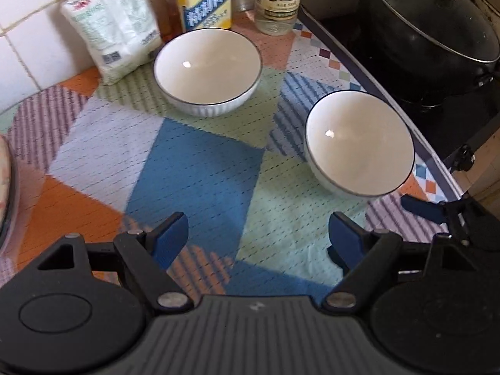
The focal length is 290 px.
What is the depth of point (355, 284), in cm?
6.6
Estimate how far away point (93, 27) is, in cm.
27.4
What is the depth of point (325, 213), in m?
0.293
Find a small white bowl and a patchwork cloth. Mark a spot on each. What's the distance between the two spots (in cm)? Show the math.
Small white bowl: pixel (208, 72), depth ~ 33.5 cm
Patchwork cloth: pixel (107, 161), depth ~ 30.3 cm
Gap in the image plane ~ 15.6 cm
Depth gap = 33.5 - 30.3 = 3.2 cm
Distance = sqrt(gap in the image plane**2 + depth gap**2) = sqrt(15.6**2 + 3.2**2) = 15.9 cm
